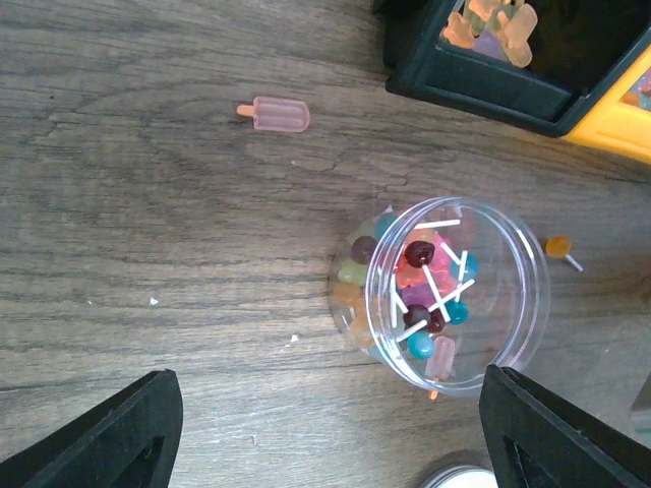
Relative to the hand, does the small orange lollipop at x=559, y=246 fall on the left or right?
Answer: right
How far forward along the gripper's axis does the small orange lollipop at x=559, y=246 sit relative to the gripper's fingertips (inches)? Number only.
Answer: 6.6
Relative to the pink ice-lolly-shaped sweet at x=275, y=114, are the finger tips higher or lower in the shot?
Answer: lower
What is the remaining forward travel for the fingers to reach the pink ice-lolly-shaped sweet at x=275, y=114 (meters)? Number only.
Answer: 0.131
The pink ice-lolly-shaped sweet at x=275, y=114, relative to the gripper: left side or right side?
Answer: left
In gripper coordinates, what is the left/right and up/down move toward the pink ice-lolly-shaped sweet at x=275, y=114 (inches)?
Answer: left: 1.1 / up: 1.9
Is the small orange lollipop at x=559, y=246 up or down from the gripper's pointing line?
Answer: down
